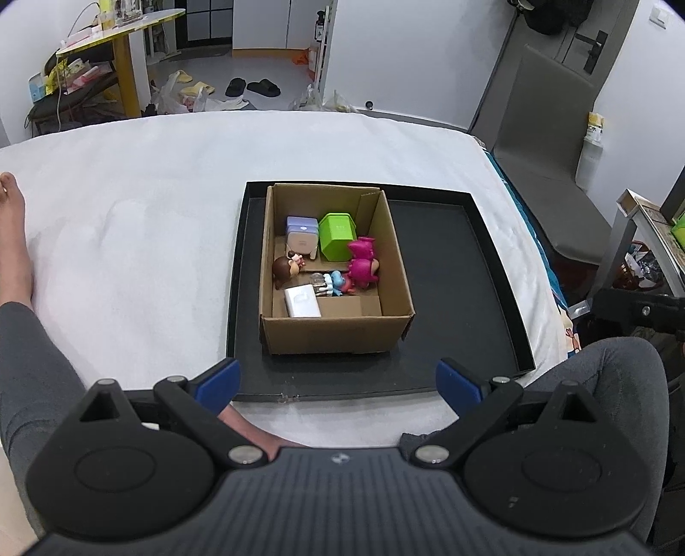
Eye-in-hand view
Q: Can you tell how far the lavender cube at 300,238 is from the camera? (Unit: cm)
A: about 42.7 cm
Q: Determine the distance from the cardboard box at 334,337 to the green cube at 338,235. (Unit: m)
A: about 0.151 m
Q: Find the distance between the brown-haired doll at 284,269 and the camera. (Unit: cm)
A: about 40.7 cm
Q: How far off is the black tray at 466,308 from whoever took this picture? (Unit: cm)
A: about 47.0 cm
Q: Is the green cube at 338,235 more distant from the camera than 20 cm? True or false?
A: true
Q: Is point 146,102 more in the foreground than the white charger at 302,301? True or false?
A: false
